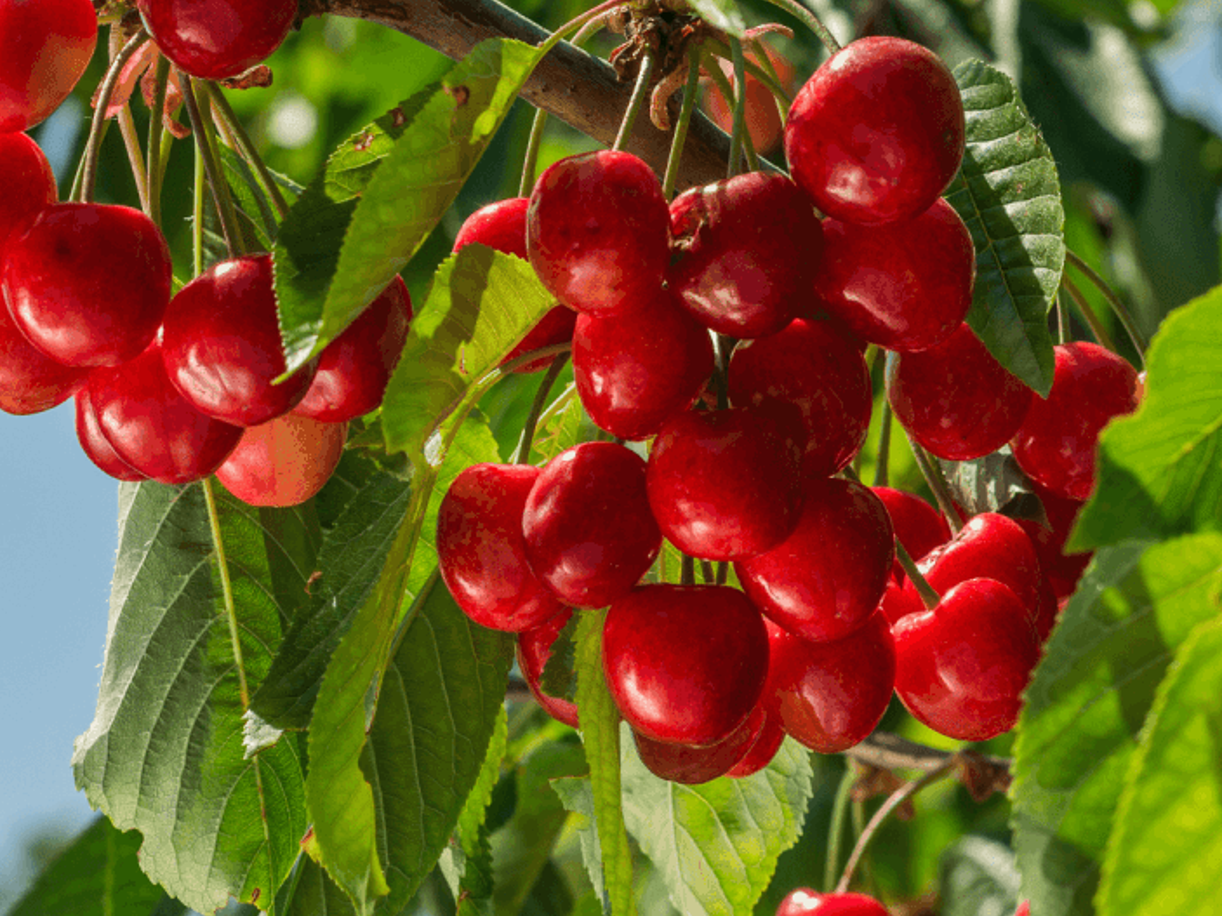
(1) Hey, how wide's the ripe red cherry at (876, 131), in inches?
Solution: 0.9
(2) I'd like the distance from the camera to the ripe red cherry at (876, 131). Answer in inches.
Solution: 12.7
